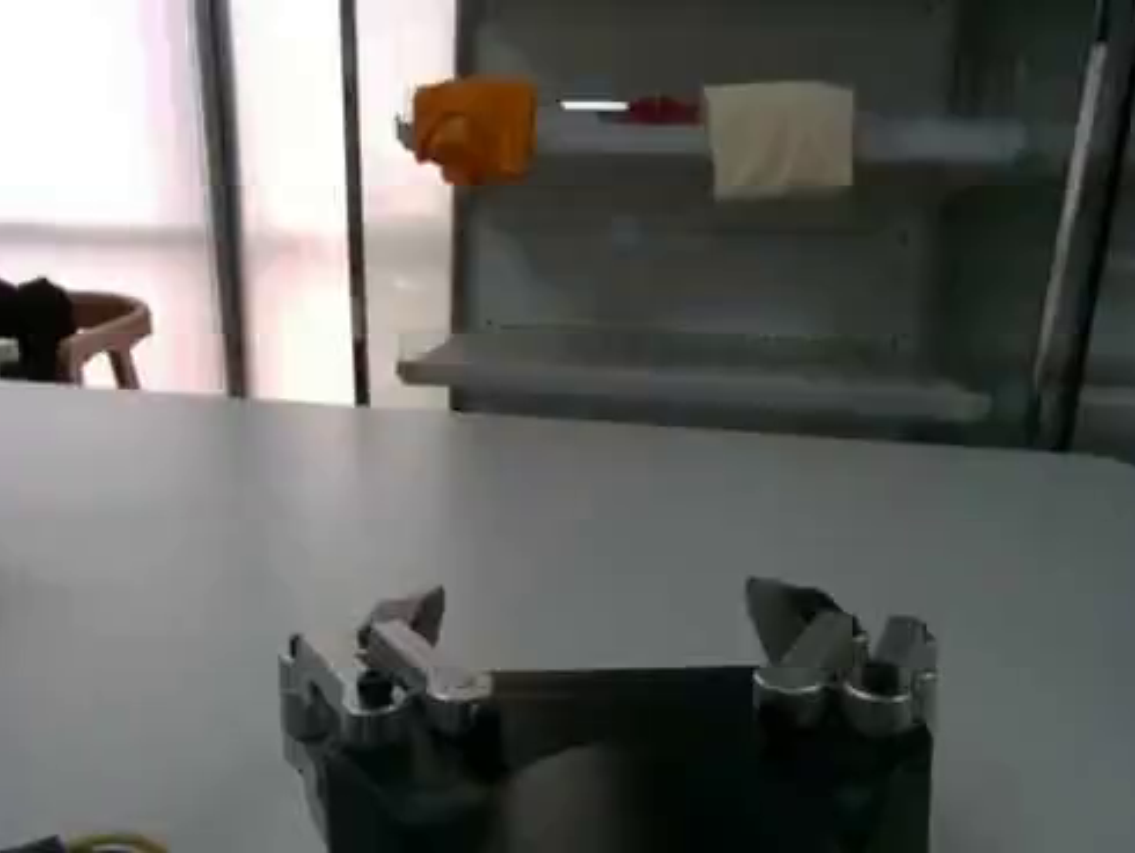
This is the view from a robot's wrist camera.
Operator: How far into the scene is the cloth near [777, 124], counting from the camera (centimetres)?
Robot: 106.5
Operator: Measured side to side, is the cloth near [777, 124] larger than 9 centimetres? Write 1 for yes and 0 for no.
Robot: 1
